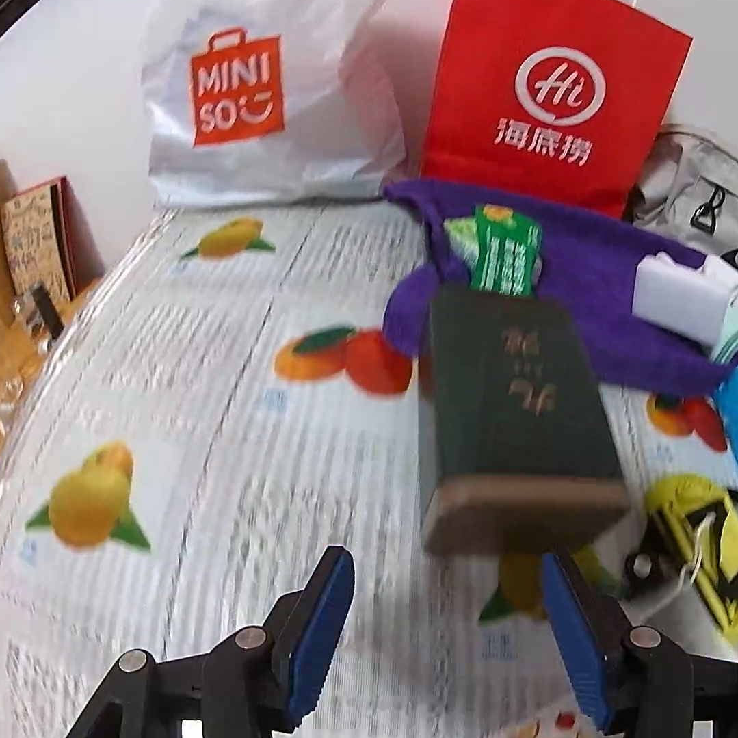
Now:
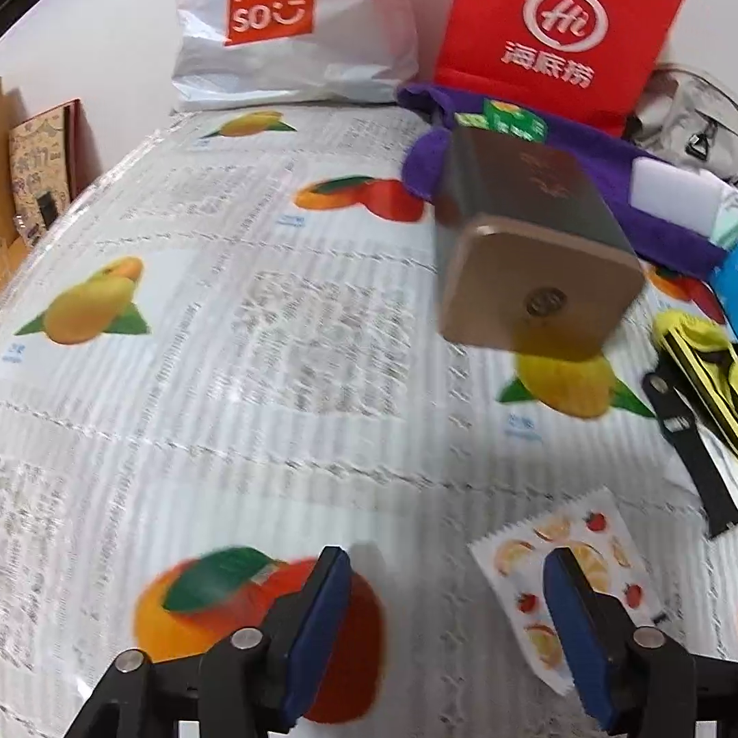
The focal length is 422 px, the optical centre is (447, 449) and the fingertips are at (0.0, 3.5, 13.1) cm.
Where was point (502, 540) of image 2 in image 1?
out of view
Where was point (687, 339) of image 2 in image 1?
[678, 510]
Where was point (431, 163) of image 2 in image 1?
[414, 318]
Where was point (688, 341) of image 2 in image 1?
[679, 512]
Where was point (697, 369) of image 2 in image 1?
[685, 546]
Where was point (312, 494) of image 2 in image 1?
[318, 720]
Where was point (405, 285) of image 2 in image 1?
[390, 488]
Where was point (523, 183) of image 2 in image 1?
[505, 393]
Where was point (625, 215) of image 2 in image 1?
[625, 345]
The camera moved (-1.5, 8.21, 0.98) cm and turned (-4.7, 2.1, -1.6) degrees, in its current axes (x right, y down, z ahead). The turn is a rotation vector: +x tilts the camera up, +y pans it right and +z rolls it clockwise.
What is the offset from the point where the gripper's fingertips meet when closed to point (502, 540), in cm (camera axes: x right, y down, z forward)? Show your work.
In image 1: out of view, so can't triangulate
Depth ≈ 14.5 cm
Right of the camera = (x − centre x) × depth ÷ focal length = (502 − 447) × 14.5 ÷ 422 = 1.9 cm
Down from the camera = (y − centre y) × depth ÷ focal length = (540 − 449) × 14.5 ÷ 422 = 3.1 cm
From the fingertips = (right, down, depth) − fingertips = (1.9, 3.1, 14.5) − (0.0, 3.5, 13.1) = (1.9, -0.4, 1.4) cm
If I closed now, would that point be between the fingertips? maybe
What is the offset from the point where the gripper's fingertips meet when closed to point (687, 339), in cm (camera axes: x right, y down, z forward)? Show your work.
In image 1: (678, 510)
Lens distortion: too large to triangulate
Depth ≈ 21.1 cm
Right of the camera ≈ 14.0 cm
Down from the camera ≈ -6.4 cm
From the fingertips = (right, down, depth) − fingertips = (14.0, -6.4, 21.1) − (0.0, 3.5, 13.1) = (14.0, -9.9, 8.0) cm
If I closed now, would that point be between the fingertips? no
